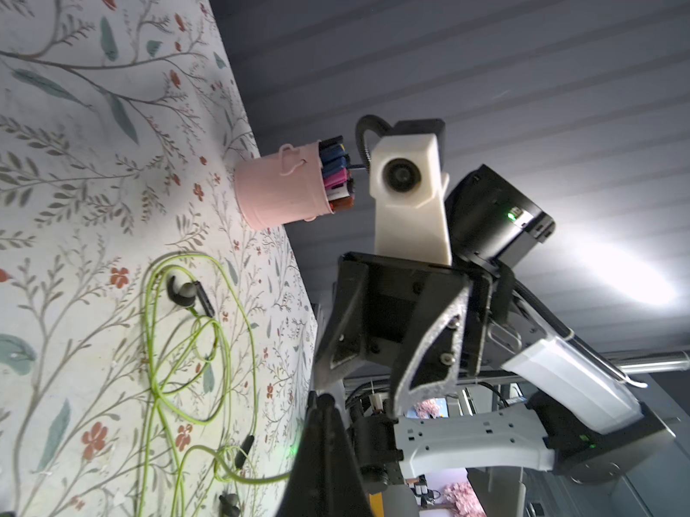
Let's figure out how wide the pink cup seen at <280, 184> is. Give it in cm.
Roughly 11.4 centimetres.

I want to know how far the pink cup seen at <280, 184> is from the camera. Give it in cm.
Roughly 36.2 centimetres.

